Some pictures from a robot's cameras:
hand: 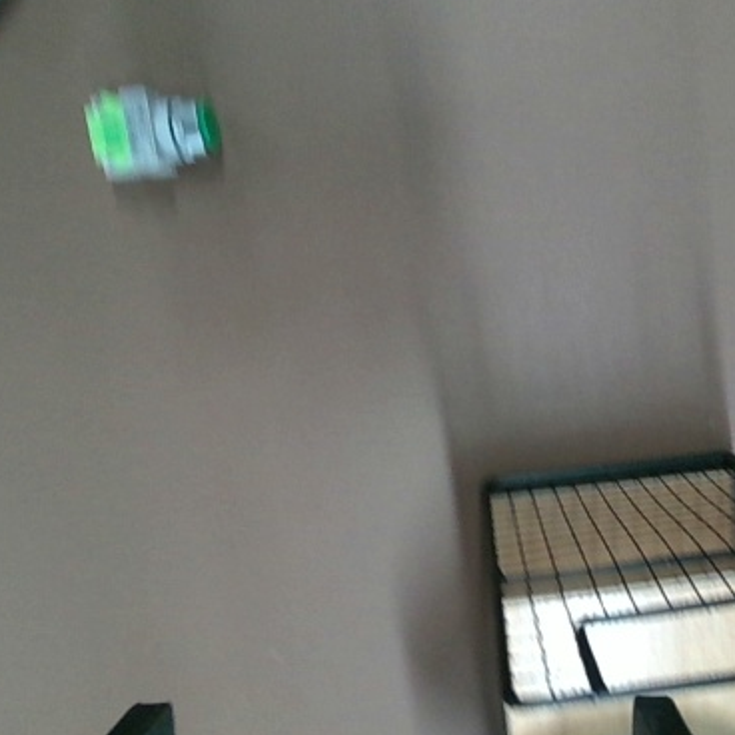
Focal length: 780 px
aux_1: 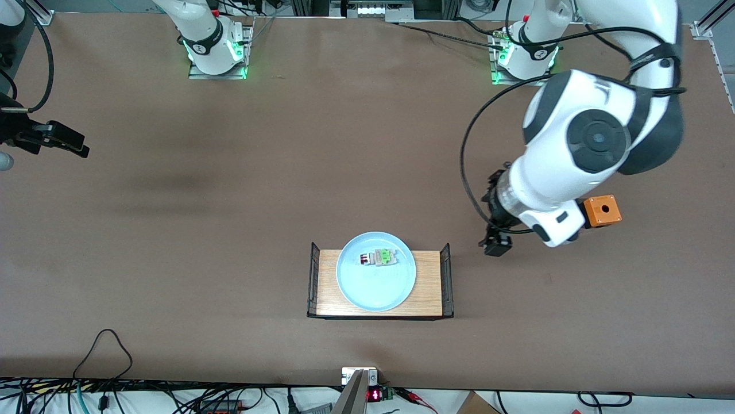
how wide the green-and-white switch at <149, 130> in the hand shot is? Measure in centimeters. About 4.6 cm
